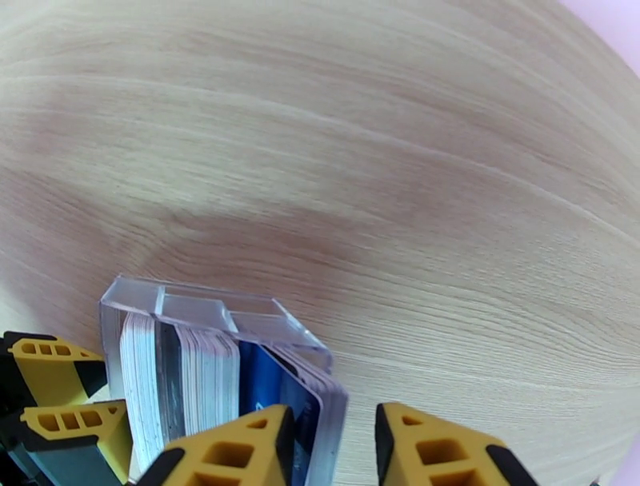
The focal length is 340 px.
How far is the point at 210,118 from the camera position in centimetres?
15.7

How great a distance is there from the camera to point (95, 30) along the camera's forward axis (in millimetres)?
141

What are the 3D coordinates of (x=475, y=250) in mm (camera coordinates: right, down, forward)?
(81, -1, 177)

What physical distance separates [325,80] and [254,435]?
16.3cm

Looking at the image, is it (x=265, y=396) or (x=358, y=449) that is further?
(x=358, y=449)

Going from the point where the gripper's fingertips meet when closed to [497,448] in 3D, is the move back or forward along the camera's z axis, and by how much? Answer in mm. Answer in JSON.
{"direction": "back", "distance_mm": 32}

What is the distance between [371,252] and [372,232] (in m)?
0.010

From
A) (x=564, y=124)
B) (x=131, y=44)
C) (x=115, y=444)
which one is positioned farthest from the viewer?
(x=564, y=124)

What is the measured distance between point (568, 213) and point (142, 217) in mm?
262

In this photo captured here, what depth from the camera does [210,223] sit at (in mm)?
162

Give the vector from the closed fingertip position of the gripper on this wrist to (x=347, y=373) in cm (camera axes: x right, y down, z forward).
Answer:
(0.7, 1.7, 8.5)

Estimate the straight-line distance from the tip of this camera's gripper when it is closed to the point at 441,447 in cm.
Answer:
3.3

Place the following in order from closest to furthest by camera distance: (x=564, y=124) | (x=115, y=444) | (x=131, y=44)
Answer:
(x=115, y=444)
(x=131, y=44)
(x=564, y=124)

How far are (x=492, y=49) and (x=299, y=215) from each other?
16.7cm

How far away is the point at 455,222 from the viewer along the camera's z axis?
174 mm

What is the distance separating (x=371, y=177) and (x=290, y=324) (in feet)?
0.269

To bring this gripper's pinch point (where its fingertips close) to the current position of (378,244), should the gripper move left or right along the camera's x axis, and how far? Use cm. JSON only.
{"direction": "right", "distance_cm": 2.2}

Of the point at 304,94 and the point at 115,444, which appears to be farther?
the point at 304,94

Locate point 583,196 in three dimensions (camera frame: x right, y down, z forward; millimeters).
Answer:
(180, -39, 183)

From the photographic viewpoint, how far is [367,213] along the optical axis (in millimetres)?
169

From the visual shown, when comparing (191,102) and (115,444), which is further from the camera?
(191,102)

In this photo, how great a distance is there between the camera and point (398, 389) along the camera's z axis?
0.585 feet

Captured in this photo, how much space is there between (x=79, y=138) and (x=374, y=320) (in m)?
0.205

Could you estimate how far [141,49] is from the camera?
0.485 ft

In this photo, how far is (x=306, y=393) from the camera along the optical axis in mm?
90

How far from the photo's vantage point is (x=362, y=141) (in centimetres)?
16.6

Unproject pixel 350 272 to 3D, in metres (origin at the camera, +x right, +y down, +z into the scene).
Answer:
(0.010, 0.011, 0.170)
